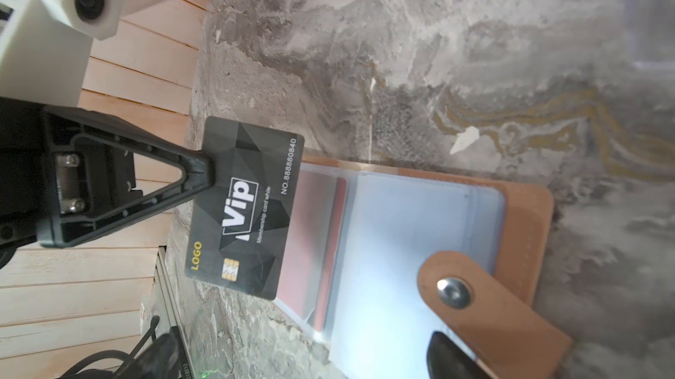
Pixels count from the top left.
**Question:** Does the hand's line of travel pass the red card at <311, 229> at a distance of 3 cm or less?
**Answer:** yes

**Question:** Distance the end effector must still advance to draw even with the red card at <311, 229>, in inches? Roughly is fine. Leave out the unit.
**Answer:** 3

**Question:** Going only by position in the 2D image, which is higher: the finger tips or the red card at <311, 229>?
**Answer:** the red card at <311, 229>

